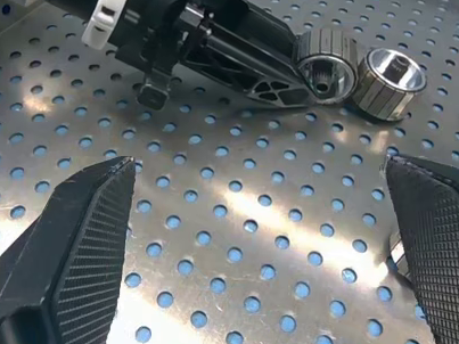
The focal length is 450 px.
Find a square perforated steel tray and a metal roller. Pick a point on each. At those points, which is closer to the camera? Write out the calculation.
Square perforated steel tray: pixel (259, 287), depth ≈ 18.5 cm
Metal roller: pixel (391, 79), depth ≈ 24.2 cm
Depths: 18.5 < 24.2
Closer: square perforated steel tray
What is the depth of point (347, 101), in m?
0.263
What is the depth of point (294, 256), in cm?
19.6
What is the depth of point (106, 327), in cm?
8.1
